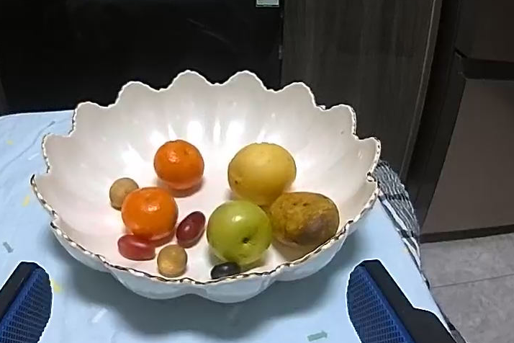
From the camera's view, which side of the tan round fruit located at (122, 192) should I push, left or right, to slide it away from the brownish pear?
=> Right.
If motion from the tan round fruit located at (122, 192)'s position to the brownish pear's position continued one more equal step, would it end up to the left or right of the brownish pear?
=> Right.
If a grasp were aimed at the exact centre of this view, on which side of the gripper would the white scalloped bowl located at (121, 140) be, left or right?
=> Left.
